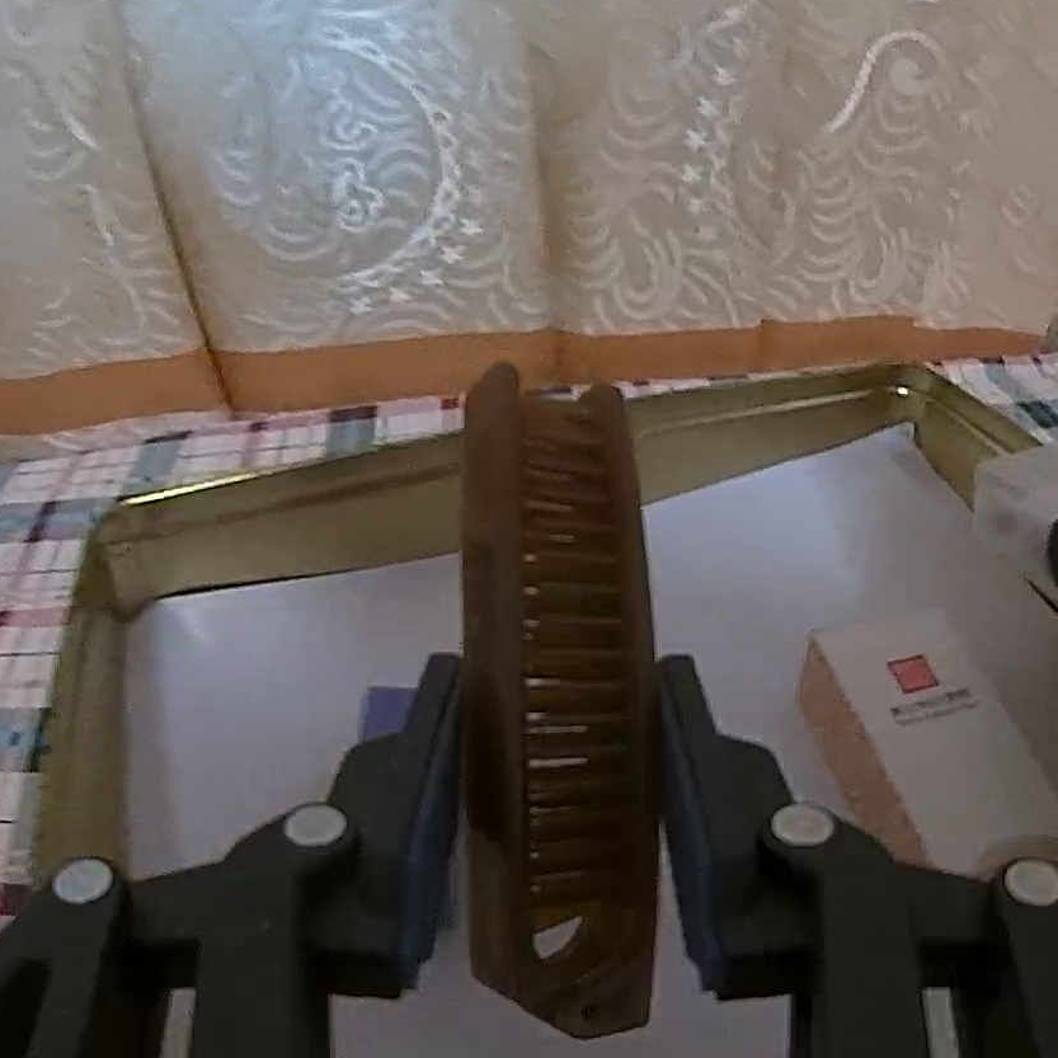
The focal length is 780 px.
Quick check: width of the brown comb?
2.7 cm.
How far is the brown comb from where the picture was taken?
10.8 cm.
